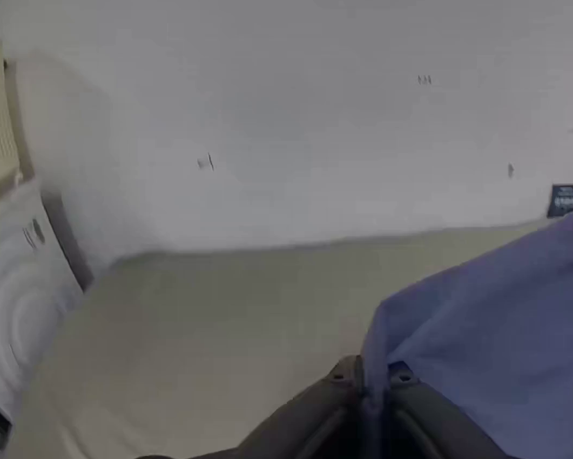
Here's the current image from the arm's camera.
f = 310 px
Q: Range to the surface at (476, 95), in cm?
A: 72.9 centimeters
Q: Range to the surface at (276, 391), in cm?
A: 49.7 centimeters
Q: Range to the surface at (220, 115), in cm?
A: 82.9 centimeters
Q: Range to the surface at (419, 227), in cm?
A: 93.9 centimeters
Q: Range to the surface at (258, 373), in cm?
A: 53.8 centimeters
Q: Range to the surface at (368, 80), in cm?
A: 75.2 centimeters
